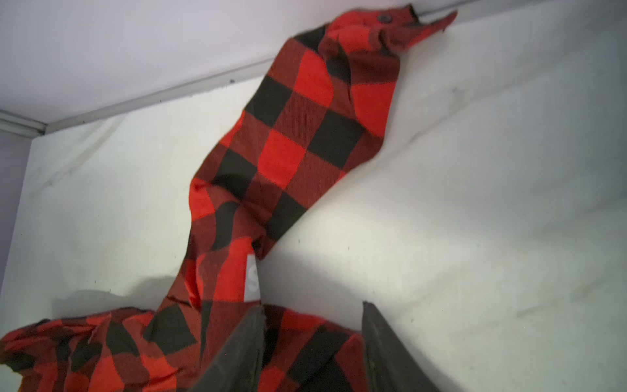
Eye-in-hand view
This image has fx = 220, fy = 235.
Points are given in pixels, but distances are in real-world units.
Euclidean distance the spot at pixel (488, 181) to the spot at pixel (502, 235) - 1.3 in
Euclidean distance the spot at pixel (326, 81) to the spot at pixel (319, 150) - 2.1 in
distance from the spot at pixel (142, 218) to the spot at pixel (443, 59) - 13.6 in
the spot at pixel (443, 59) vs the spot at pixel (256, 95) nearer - the spot at pixel (443, 59)
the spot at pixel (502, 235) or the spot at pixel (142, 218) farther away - the spot at pixel (142, 218)
